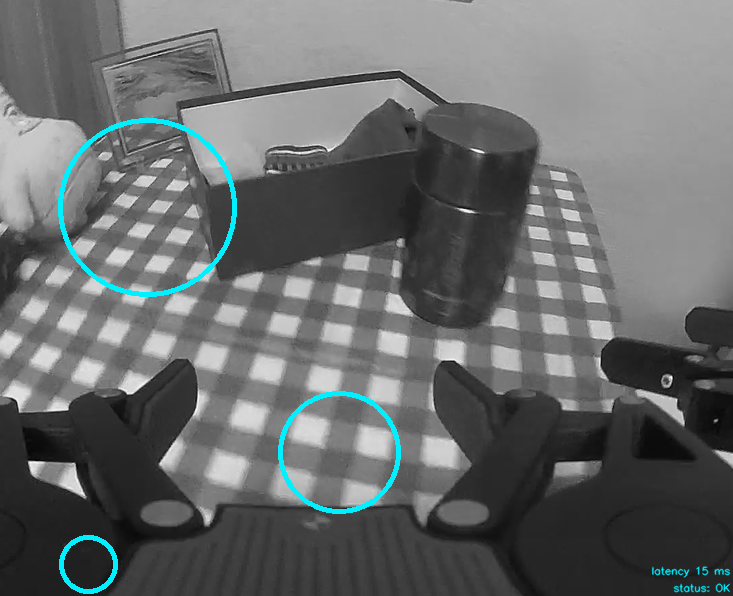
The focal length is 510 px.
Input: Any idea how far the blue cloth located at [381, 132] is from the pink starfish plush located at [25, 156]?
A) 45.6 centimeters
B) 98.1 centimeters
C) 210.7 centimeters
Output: A) 45.6 centimeters
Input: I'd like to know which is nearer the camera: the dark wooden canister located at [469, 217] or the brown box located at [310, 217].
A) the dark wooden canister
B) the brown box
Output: A) the dark wooden canister
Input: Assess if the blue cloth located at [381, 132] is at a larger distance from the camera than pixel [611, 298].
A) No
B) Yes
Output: B) Yes
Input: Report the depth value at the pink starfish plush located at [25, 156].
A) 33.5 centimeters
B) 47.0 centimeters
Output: B) 47.0 centimeters
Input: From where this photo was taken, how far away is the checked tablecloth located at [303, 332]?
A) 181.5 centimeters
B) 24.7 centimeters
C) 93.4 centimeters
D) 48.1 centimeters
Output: D) 48.1 centimeters
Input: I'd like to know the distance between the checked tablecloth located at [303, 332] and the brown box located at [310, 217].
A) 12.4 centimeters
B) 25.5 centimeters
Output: A) 12.4 centimeters
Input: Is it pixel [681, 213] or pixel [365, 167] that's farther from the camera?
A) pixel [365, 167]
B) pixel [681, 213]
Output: B) pixel [681, 213]
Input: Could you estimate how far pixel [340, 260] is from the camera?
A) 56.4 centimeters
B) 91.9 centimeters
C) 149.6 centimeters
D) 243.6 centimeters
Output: A) 56.4 centimeters
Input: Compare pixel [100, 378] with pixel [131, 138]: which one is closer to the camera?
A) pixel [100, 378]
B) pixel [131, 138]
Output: A) pixel [100, 378]
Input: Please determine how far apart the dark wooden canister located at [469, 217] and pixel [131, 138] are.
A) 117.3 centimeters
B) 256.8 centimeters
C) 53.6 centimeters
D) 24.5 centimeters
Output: C) 53.6 centimeters
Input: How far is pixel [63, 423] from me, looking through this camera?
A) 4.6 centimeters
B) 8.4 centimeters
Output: B) 8.4 centimeters
